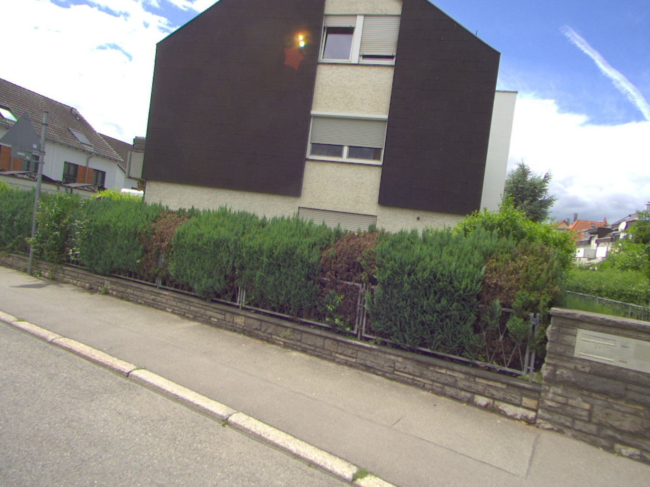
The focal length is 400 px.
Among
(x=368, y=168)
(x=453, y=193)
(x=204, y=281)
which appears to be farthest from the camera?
(x=368, y=168)

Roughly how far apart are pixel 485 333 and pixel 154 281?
229 inches

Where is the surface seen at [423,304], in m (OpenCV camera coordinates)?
(1.14, 0.68, 4.57)

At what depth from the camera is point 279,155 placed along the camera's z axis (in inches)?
477

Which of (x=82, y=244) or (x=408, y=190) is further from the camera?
(x=408, y=190)

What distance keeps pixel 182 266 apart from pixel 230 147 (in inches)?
258

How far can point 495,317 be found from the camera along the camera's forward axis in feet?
13.8

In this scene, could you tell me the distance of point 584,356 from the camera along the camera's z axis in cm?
362

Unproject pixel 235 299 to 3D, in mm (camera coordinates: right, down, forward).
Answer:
(-1471, 890, 6642)

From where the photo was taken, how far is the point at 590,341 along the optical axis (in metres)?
3.61

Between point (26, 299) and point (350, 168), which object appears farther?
point (350, 168)

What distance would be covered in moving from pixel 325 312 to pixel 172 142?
32.5 feet

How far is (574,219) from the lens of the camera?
59617mm

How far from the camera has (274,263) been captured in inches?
227

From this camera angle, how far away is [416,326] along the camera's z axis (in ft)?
15.1

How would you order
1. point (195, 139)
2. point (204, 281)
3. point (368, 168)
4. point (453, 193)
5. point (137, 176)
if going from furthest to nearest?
1. point (137, 176)
2. point (195, 139)
3. point (368, 168)
4. point (453, 193)
5. point (204, 281)

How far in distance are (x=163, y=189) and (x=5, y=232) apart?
13.9 ft

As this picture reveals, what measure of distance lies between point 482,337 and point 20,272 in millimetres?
10238

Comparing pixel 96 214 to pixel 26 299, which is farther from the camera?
pixel 96 214

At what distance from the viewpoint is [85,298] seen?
7341 mm

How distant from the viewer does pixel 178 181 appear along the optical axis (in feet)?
42.5

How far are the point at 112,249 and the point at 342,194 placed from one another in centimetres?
617

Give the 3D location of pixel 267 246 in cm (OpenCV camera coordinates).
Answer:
(-84, 5, 591)
